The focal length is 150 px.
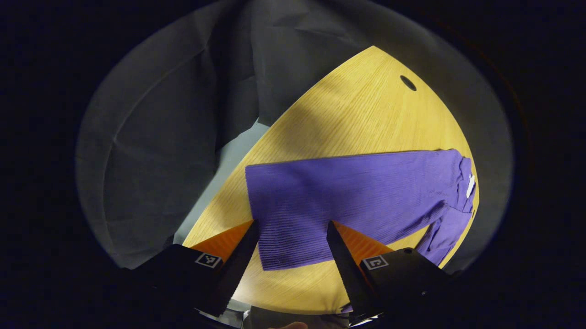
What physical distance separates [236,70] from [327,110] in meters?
0.50

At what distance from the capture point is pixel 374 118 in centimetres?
15.3

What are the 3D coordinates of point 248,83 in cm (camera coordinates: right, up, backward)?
(-18.3, 38.8, -48.9)

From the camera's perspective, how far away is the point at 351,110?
15.0 centimetres

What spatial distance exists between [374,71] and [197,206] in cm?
81.0

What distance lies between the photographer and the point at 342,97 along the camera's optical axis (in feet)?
0.49

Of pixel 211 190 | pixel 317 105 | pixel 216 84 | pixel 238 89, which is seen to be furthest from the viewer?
pixel 211 190

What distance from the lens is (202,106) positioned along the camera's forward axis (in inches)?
14.51

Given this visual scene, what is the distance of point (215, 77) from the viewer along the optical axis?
1.109 ft

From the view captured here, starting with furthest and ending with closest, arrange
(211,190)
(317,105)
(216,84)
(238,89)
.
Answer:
1. (211,190)
2. (238,89)
3. (216,84)
4. (317,105)

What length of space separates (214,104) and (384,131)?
1.681 ft

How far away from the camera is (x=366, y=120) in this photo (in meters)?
0.15

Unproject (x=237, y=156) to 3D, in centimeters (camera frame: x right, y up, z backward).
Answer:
(-24.5, 5.6, -61.0)

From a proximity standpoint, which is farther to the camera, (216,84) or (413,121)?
(216,84)

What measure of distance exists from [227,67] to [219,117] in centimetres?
22.5

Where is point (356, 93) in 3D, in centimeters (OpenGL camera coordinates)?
(8.2, 10.7, -15.2)

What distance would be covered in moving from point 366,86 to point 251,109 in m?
0.53

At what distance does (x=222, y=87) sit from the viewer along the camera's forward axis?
0.41 metres

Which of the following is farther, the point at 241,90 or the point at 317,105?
the point at 241,90

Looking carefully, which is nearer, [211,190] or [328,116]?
[328,116]

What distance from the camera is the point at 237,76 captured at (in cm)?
43.4

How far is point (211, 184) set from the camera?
0.58m

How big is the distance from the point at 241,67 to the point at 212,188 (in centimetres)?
59.1
